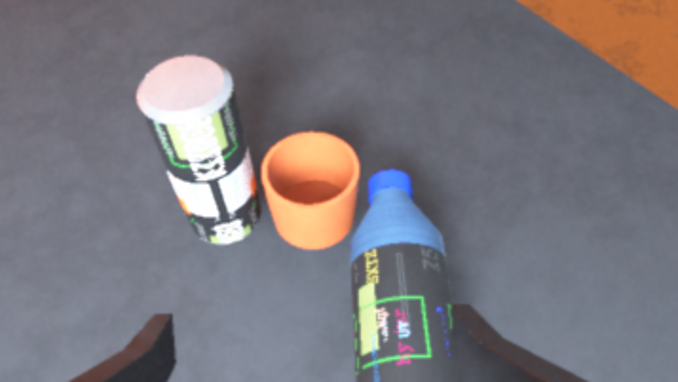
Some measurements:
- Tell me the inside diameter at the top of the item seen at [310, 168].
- around 59 millimeters
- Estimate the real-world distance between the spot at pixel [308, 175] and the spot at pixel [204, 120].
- around 136 millimeters
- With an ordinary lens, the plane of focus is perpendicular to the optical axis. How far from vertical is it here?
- around 54 degrees
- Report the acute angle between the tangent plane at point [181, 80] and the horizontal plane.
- around 0 degrees
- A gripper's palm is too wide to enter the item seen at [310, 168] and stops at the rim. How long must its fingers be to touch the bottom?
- around 49 millimeters
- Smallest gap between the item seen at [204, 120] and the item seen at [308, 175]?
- around 7 millimeters
